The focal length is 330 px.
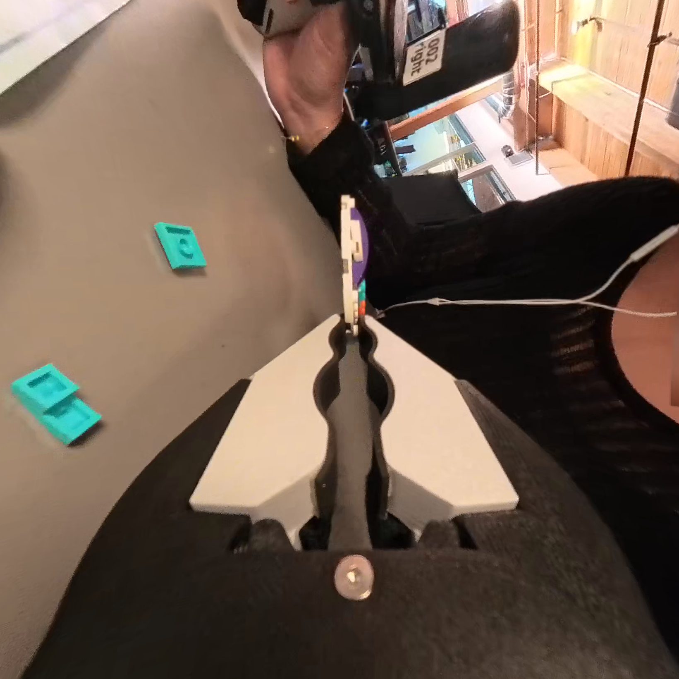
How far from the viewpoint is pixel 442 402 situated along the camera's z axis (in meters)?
0.086

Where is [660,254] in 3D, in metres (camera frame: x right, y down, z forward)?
(0.223, -0.059, 0.221)

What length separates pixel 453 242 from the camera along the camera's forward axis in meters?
0.348

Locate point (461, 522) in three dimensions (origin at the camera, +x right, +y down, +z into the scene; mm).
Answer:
(23, 34, 60)

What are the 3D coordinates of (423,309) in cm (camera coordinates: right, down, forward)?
(8.6, -3.0, 33.5)

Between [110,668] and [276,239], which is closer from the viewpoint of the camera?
[110,668]

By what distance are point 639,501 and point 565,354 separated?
10.0cm

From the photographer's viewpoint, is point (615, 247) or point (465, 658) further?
point (615, 247)

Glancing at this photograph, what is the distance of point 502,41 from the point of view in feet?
0.734

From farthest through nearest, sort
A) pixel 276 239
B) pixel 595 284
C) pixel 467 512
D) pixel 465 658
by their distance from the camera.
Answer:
pixel 595 284, pixel 276 239, pixel 467 512, pixel 465 658

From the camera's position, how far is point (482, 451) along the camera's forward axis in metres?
0.072

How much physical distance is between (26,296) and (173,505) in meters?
0.061

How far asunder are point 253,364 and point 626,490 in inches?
8.77

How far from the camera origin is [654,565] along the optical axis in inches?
6.49

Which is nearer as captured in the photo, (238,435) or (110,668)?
(110,668)

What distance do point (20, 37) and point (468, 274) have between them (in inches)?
13.09

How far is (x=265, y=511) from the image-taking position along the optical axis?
6.3 centimetres

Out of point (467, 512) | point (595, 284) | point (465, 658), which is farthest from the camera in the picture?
point (595, 284)

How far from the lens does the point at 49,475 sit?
0.075 meters

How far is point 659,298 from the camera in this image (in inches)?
8.14

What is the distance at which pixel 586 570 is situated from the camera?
0.051 m

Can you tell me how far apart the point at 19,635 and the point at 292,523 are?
52 millimetres

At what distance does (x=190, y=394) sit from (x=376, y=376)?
6.5 centimetres
